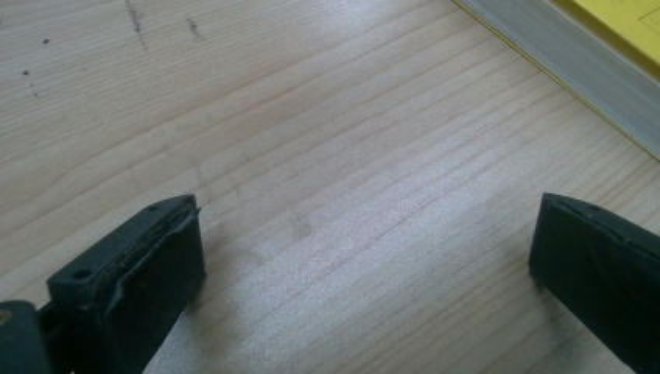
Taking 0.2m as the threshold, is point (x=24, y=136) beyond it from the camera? no
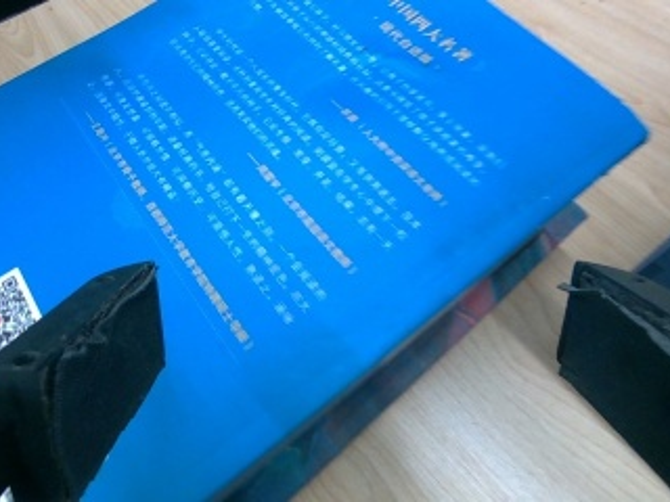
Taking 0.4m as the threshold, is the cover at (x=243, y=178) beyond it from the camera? no
